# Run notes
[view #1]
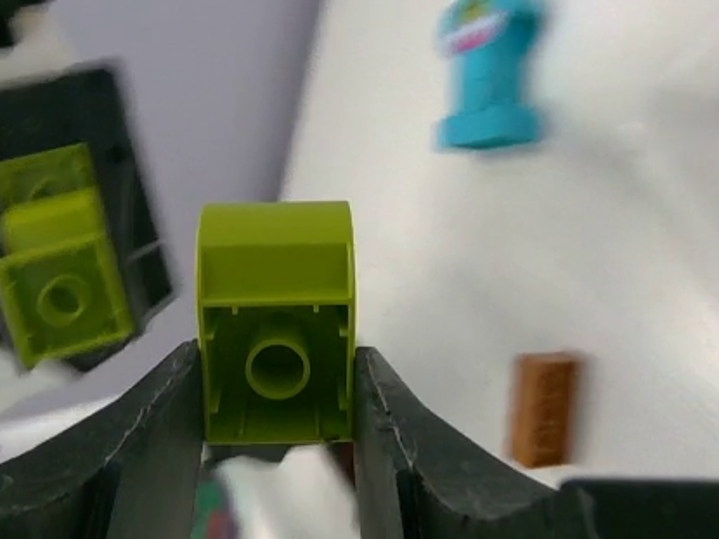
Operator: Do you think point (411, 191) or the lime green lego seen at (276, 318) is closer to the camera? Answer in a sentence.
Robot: Between point (411, 191) and the lime green lego seen at (276, 318), the lens is nearest to the lime green lego seen at (276, 318).
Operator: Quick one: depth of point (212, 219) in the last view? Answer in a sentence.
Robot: The scene depth at point (212, 219) in the last view is 14.4 cm.
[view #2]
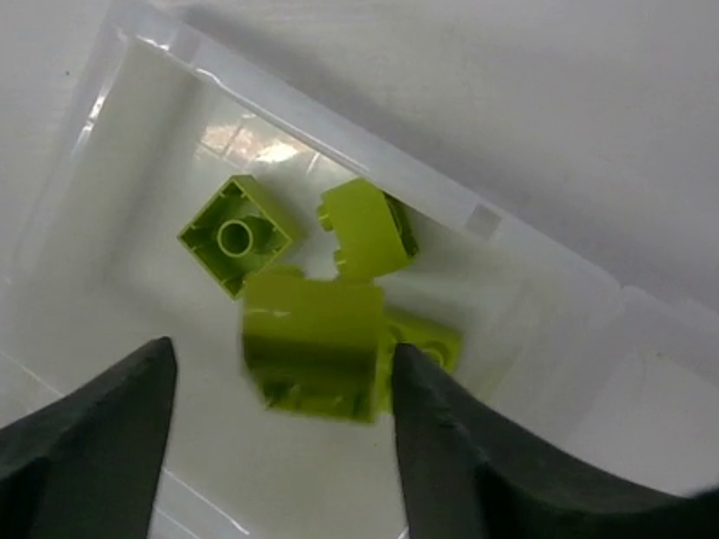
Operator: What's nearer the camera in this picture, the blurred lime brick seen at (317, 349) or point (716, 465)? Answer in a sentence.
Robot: Between the blurred lime brick seen at (317, 349) and point (716, 465), the one closer to the camera is the blurred lime brick seen at (317, 349).
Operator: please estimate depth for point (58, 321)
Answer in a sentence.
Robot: The distance between the lens and point (58, 321) is 26.1 cm.
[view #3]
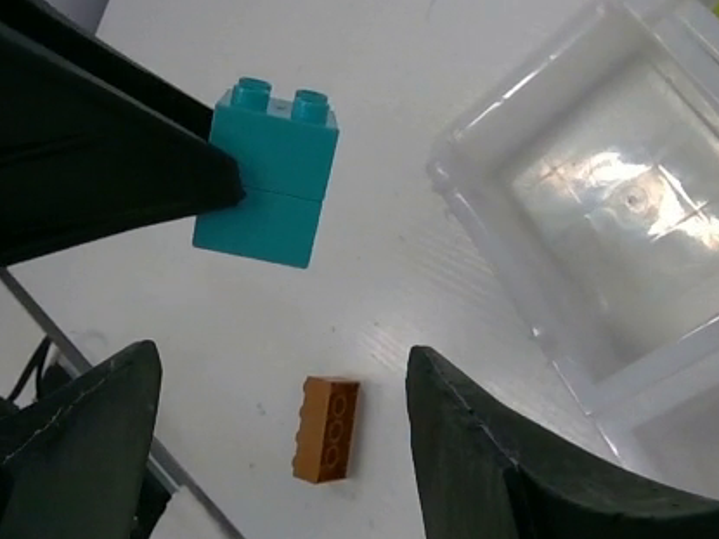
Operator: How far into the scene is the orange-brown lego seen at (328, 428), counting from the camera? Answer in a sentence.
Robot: The distance from the camera to the orange-brown lego seen at (328, 428) is 41.9 cm.
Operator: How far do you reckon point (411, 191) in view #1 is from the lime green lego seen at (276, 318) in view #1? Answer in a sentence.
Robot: As the crow flies, point (411, 191) in view #1 to the lime green lego seen at (276, 318) in view #1 is 42.0 cm.
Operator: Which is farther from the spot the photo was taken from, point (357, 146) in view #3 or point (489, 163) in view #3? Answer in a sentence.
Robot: Depth comparison of point (357, 146) in view #3 and point (489, 163) in view #3: the farther is point (357, 146) in view #3.
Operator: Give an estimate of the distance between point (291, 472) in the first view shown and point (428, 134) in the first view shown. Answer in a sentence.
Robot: Point (428, 134) in the first view shown lies at a distance from point (291, 472) in the first view shown of about 42.5 cm.
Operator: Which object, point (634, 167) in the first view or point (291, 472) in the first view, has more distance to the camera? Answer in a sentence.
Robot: Of point (634, 167) in the first view and point (291, 472) in the first view, the one with the larger depth is point (291, 472) in the first view.
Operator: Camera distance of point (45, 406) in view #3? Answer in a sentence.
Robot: Point (45, 406) in view #3 lies at roughly 10.1 cm from the camera.
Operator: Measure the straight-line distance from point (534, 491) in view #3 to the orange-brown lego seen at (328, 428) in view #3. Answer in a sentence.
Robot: The direct distance between point (534, 491) in view #3 and the orange-brown lego seen at (328, 428) in view #3 works out to 35.7 cm.
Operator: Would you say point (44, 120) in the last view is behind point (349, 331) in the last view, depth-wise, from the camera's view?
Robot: No
